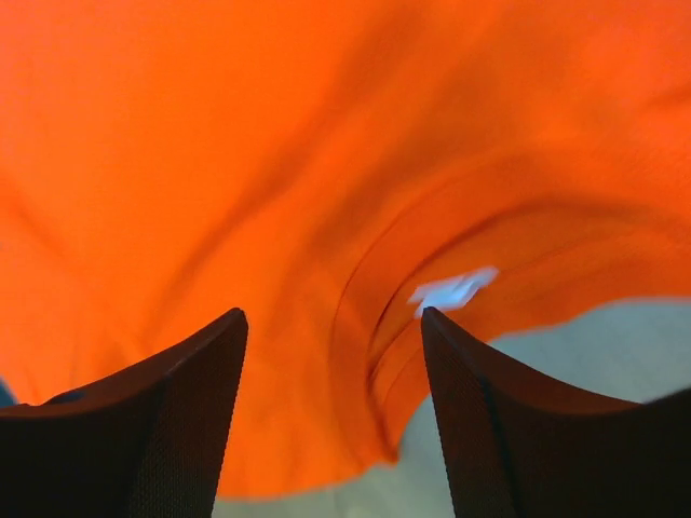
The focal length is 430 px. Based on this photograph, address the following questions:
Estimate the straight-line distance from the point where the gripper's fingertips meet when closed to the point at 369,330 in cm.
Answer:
5.5

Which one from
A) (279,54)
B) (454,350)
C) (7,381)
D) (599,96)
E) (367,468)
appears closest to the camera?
(454,350)

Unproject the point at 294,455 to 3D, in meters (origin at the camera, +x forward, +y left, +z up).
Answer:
(0.236, 0.030, -0.108)

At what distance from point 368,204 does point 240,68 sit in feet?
0.27

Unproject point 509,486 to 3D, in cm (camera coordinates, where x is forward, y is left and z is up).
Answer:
(7.4, -2.8, -3.9)

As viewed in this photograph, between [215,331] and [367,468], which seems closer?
[215,331]

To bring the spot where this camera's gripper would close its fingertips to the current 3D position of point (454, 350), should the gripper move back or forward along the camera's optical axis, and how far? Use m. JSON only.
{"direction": "back", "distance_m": 0.038}

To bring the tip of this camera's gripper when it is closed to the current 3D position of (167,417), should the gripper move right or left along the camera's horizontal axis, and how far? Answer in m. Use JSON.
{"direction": "left", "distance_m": 0.033}

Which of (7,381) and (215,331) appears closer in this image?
(215,331)

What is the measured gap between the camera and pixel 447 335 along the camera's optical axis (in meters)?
0.12

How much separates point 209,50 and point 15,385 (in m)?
0.27

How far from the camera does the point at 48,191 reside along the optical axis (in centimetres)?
23.8

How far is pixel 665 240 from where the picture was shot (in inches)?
5.98

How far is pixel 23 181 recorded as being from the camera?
24.2cm

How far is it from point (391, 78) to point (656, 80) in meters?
0.09

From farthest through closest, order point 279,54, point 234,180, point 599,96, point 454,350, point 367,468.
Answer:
point 367,468, point 234,180, point 279,54, point 599,96, point 454,350

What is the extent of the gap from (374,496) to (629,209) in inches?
7.23

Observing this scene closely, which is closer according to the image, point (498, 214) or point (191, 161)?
point (498, 214)

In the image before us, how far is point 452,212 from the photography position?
174 mm

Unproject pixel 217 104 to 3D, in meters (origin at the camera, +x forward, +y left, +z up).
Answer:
(0.192, 0.059, 0.071)

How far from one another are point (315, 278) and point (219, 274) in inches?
2.09

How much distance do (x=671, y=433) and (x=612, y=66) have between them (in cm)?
14.6

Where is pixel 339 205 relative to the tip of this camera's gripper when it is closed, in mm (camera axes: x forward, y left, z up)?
(39, -2, 44)

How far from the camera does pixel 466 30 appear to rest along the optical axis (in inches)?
6.12

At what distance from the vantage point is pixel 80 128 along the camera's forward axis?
0.720 feet

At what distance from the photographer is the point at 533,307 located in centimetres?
17.4

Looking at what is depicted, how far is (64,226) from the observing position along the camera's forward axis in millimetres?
242
